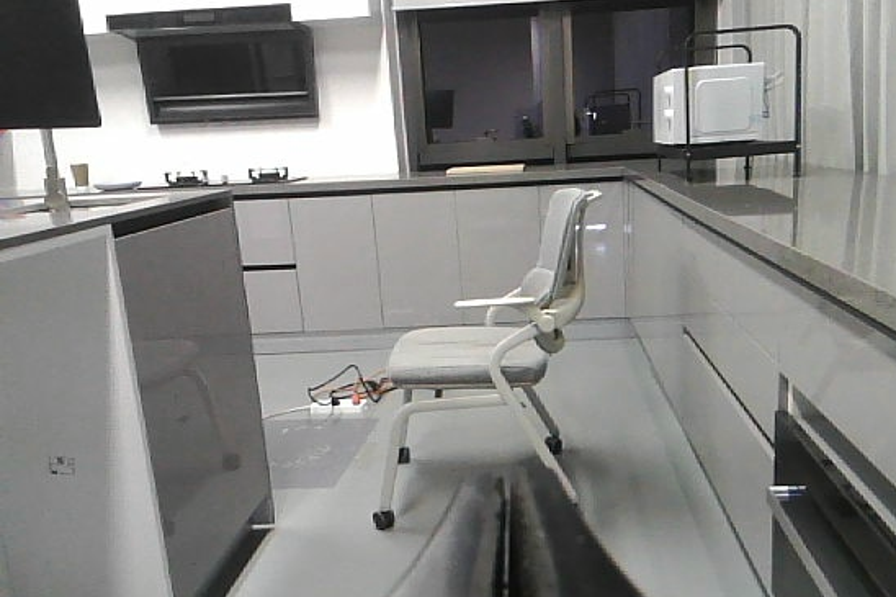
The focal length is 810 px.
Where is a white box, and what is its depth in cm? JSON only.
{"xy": [725, 90], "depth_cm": 261.4}
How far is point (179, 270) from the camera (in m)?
1.724
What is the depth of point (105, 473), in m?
1.548
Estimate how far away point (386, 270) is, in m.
3.875
